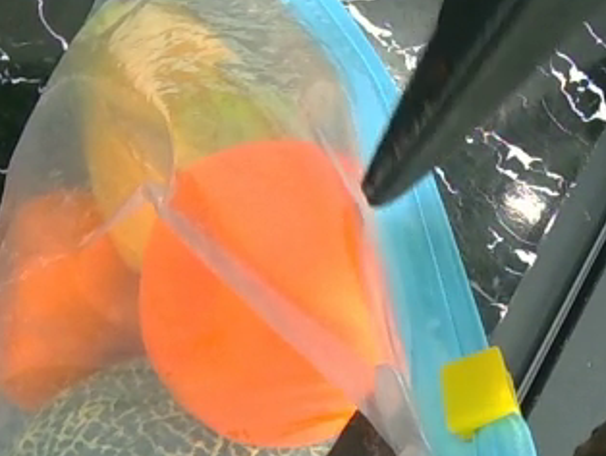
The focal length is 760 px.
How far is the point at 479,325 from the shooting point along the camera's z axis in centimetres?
11.3

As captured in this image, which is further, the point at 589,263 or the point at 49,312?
the point at 589,263

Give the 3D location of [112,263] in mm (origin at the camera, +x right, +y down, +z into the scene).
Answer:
(-46, 9, 195)

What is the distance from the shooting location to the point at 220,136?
0.558 feet

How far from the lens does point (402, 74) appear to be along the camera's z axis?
40.4 cm

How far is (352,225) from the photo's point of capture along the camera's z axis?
0.137 meters

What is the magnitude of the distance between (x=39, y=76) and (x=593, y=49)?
30.4 centimetres

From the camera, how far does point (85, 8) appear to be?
360mm

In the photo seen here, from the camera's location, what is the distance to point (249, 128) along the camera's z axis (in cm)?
16.7

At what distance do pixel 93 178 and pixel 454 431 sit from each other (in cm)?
13.8

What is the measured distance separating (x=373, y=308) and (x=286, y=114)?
0.056 m

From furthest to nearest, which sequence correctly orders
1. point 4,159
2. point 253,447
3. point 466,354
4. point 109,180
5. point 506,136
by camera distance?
point 506,136 → point 4,159 → point 109,180 → point 253,447 → point 466,354

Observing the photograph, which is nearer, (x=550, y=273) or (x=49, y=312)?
(x=49, y=312)

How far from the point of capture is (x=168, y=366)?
17.7 centimetres

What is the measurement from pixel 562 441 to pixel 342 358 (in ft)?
1.076

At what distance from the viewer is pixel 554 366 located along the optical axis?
1.347ft

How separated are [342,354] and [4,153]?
256mm

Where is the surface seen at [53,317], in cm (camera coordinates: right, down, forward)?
(-6.6, 2.4, 20.9)

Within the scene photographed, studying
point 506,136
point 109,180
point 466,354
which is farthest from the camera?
point 506,136

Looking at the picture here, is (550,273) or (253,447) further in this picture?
(550,273)

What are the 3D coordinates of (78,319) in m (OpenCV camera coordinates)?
(-0.058, 0.024, 0.203)

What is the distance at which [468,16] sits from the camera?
9.1cm

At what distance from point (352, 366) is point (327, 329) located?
1.1 cm
